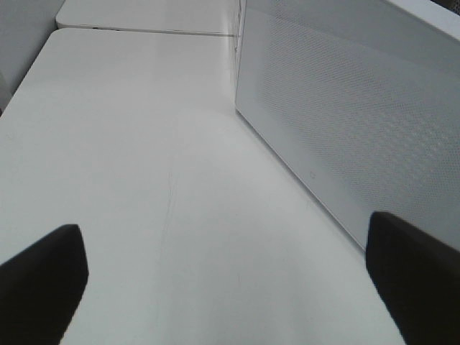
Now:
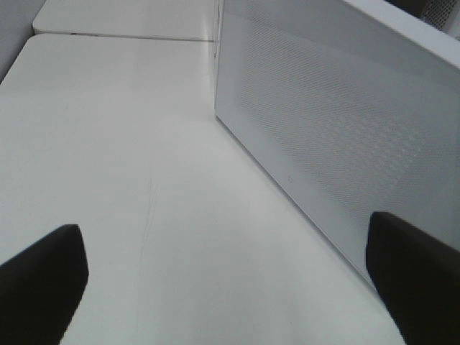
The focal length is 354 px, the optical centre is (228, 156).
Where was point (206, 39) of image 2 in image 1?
[226, 34]
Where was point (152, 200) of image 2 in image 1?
[173, 194]
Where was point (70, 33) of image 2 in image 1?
[92, 27]
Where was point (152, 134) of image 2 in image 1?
[172, 128]
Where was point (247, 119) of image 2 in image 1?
[269, 115]
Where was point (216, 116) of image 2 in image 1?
[237, 110]
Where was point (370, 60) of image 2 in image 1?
[402, 56]
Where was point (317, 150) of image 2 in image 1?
[341, 147]
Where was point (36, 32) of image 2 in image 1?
[59, 26]
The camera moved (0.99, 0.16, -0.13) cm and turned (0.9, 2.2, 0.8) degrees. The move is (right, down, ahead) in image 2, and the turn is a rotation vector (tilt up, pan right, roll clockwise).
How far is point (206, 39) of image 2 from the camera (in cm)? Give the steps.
Match in image 1: (226, 34)
Lens distortion: small
Without the rotation = (226, 34) rotated by (-0.9, -2.2, -0.8) degrees = (211, 40)
Parallax in x = 211 - 206 = 5 px, too small to triangulate
Depth by eye ~ 71.9 cm
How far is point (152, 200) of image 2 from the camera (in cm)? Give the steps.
Match in image 1: (173, 194)
Lens distortion: small
Without the rotation = (173, 194) rotated by (-0.9, -2.2, -0.8) degrees = (159, 201)
Parallax in x = 159 - 152 = 7 px, too small to triangulate
Depth by eye ~ 44.0 cm
